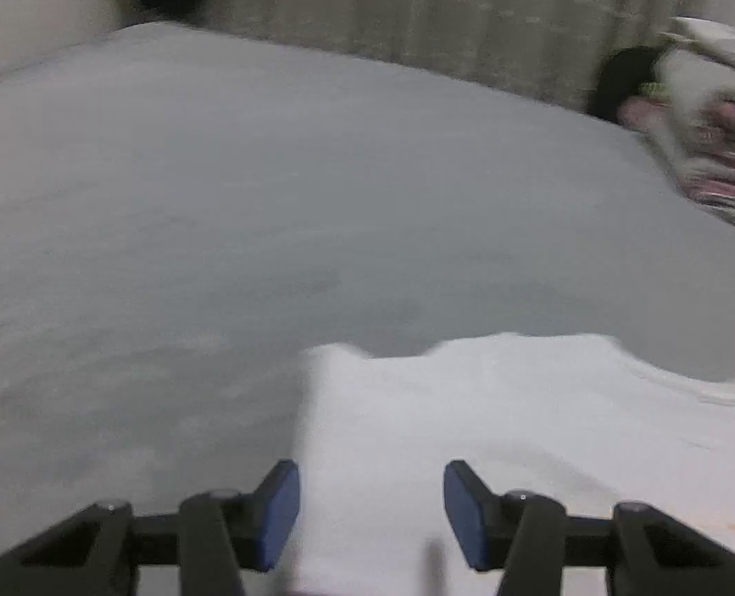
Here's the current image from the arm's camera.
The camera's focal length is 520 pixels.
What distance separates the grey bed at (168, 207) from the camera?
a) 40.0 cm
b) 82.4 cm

a)

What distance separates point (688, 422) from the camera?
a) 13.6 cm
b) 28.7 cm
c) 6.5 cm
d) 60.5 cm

b)

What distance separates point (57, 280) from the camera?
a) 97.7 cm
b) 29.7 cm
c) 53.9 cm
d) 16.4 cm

b)

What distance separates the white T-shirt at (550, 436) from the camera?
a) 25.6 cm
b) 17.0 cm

a)

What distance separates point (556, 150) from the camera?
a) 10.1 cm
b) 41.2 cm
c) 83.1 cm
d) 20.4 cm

c)

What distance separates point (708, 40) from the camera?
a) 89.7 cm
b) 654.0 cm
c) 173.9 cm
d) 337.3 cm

a)

